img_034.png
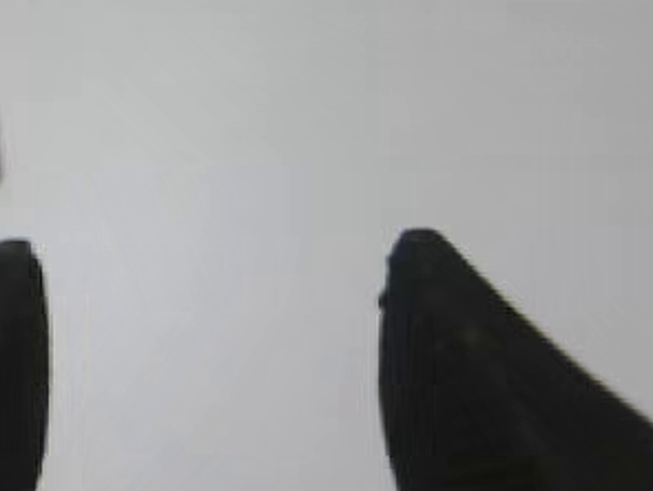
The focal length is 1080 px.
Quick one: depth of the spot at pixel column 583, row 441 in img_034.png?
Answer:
Approximately 8.4 centimetres.
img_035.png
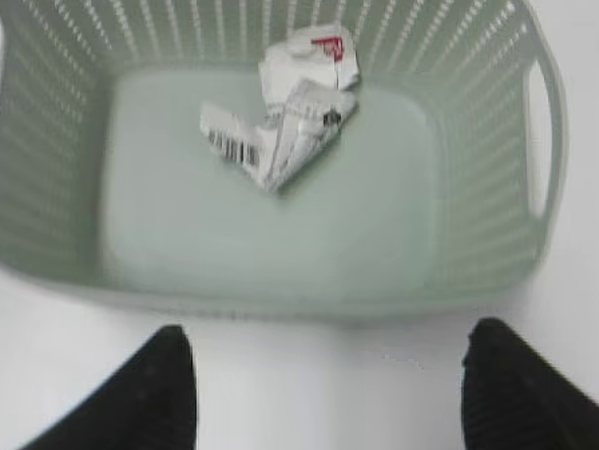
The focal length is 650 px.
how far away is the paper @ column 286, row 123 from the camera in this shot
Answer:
Approximately 29.3 centimetres.
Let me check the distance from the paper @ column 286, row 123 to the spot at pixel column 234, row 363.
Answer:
Approximately 10.9 centimetres.
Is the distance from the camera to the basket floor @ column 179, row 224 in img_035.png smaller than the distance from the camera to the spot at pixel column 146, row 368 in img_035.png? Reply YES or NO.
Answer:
NO.
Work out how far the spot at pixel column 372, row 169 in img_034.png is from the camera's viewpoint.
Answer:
Approximately 36.5 centimetres.
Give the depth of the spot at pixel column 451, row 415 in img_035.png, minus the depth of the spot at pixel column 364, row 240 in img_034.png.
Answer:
-5.9 centimetres.
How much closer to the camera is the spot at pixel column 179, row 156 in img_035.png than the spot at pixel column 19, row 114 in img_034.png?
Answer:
5.1 centimetres.
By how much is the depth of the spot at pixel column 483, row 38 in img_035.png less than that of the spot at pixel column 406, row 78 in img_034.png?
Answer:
10.8 centimetres.
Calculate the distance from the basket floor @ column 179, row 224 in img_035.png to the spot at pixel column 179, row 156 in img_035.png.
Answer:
Approximately 3.3 centimetres.
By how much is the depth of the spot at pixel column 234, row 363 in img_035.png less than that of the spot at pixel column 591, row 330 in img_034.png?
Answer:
5.5 centimetres.
